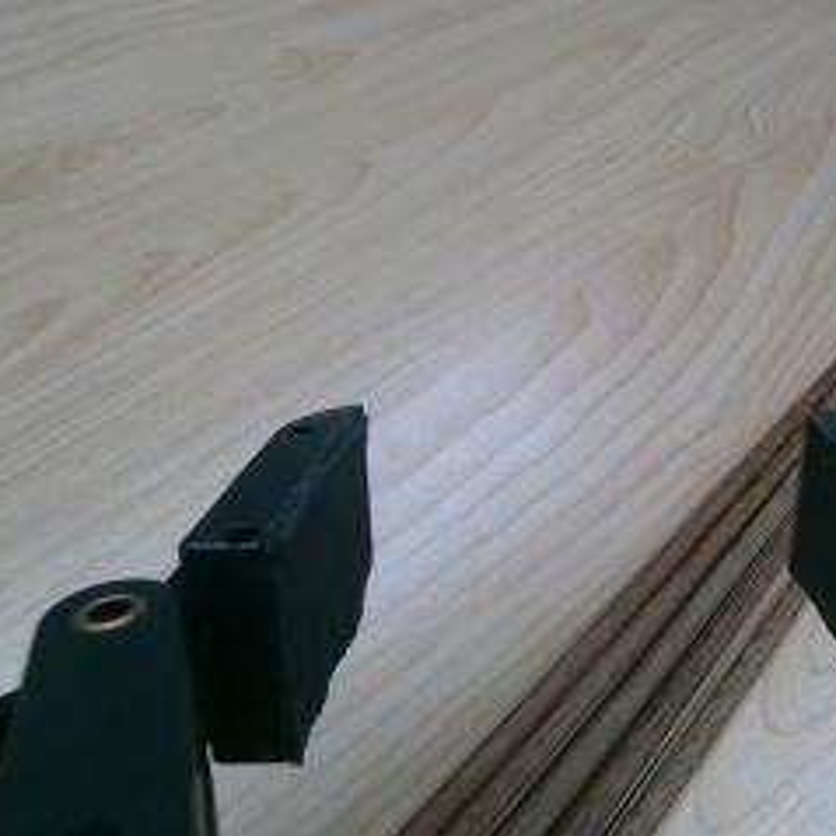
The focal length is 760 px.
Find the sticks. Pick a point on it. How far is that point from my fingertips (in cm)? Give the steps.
Where the fingertips would meet: at (576, 463), depth ~ 11.2 cm
Sticks: at (676, 592), depth ~ 19.4 cm
Ahead = object depth - fingertip depth = 19.4 - 11.2 = 8.2 cm
Right of the fingertips ~ 3.4 cm
Down from the fingertips ~ 3.8 cm
Total distance = sqrt(ahead**2 + right**2 + down**2) = sqrt(8.2**2 + 3.4**2 + 3.8**2) = 9.7 cm
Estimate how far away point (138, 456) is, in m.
0.197
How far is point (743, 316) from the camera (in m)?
0.264
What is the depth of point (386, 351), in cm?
23.1
